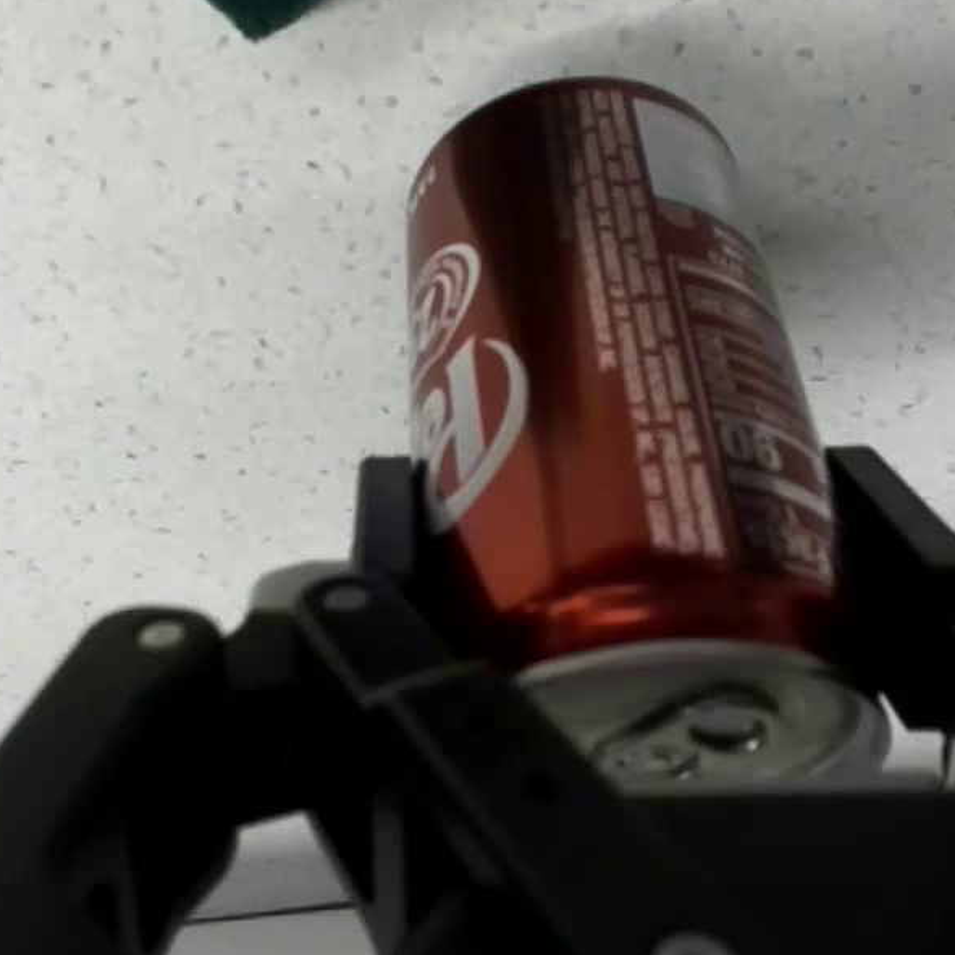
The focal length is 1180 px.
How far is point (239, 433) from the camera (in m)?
0.300
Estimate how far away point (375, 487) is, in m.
0.156
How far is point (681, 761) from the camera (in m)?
0.141
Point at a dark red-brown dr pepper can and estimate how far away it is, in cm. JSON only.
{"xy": [624, 480], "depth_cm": 13.7}
